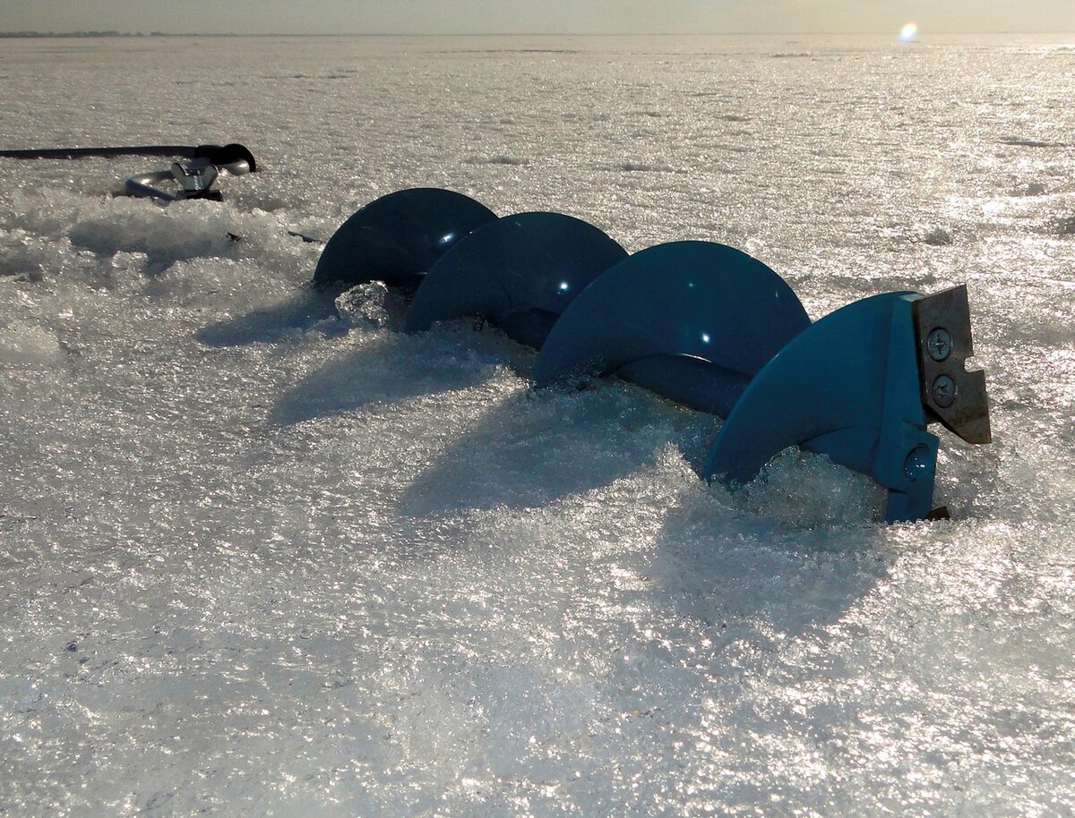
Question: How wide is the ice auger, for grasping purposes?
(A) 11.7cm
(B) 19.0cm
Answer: (A) 11.7cm

